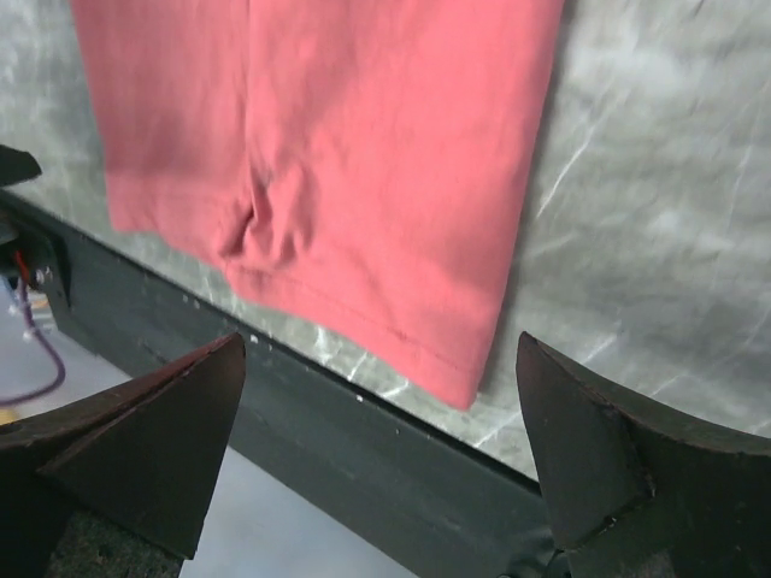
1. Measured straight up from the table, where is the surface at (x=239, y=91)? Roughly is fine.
0 mm
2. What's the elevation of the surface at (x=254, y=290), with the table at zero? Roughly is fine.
16 mm
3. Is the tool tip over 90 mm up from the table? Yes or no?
no
